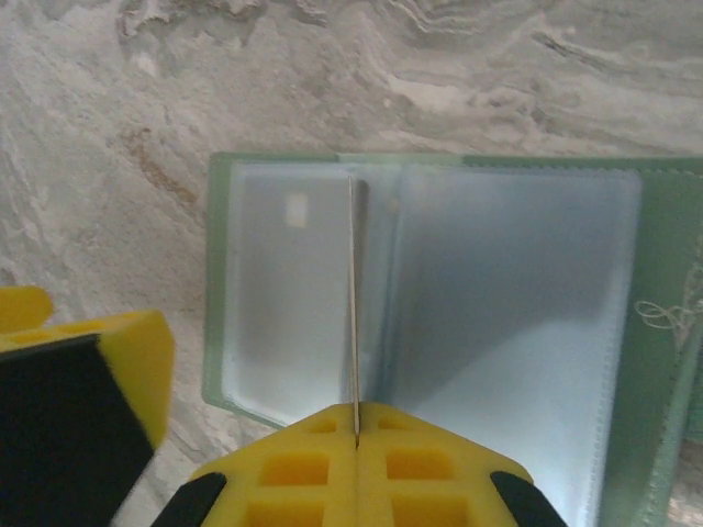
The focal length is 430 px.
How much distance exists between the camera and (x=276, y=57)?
0.16 metres

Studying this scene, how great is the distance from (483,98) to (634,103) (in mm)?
36

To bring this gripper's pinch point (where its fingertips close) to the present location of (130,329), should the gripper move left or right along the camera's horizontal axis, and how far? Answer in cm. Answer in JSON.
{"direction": "left", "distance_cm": 5.9}

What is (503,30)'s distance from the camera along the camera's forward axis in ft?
0.38

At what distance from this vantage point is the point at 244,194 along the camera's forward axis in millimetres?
173

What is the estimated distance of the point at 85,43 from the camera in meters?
0.24

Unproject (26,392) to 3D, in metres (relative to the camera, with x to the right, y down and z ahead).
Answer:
(-0.067, 0.026, 0.087)

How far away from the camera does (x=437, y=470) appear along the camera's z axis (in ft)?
0.24

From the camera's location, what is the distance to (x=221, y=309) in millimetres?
185

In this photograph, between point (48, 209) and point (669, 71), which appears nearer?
point (669, 71)

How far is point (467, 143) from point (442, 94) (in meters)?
0.02

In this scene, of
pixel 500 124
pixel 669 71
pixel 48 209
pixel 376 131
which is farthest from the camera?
pixel 48 209

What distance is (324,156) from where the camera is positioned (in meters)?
0.15

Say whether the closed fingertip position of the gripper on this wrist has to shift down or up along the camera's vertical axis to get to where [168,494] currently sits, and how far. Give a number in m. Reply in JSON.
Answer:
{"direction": "down", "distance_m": 0.081}

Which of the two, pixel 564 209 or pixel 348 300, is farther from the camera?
pixel 348 300

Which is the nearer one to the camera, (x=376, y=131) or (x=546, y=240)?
(x=546, y=240)

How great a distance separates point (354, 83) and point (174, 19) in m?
0.11

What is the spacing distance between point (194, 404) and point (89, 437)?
0.10 m

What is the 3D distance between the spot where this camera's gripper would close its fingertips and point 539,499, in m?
0.04

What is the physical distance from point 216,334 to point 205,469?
125 millimetres

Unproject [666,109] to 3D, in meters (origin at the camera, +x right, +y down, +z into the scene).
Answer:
(0.071, -0.035, 0.097)

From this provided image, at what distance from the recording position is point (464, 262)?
0.400ft

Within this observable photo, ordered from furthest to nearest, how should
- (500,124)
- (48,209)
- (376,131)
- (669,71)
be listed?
(48,209) → (376,131) → (500,124) → (669,71)

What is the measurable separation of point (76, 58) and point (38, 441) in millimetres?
237

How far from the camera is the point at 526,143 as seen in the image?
114mm

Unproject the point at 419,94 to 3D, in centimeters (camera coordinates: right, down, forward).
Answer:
(2.0, -5.1, 13.0)

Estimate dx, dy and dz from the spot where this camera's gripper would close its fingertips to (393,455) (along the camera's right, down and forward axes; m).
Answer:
(0.006, -0.003, -0.022)
